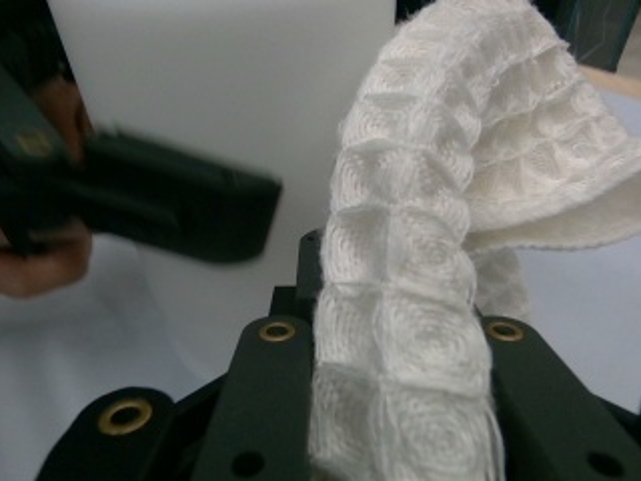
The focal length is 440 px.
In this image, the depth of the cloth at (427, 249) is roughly 0.07 m.
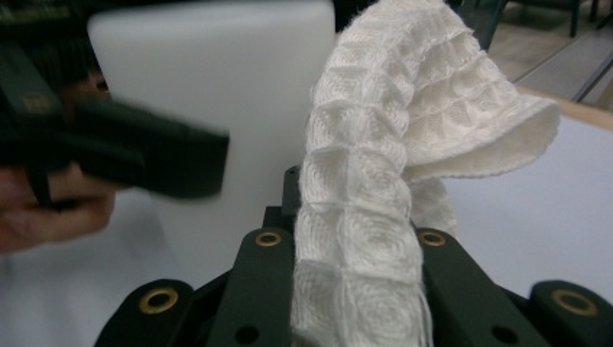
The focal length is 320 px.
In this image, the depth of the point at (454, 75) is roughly 0.13 m.
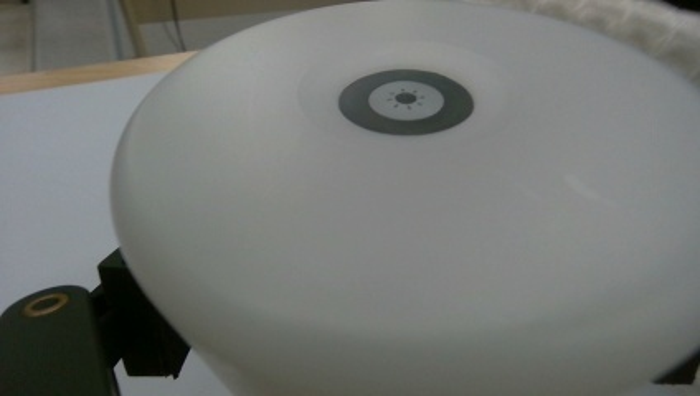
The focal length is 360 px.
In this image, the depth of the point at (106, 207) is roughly 0.21 m.
